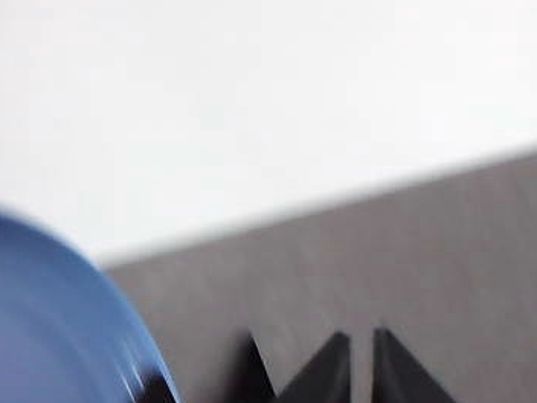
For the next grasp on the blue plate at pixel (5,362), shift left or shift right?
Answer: Left
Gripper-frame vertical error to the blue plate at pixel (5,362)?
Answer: Down 11.2 centimeters
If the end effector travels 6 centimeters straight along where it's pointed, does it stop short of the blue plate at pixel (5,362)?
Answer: Yes
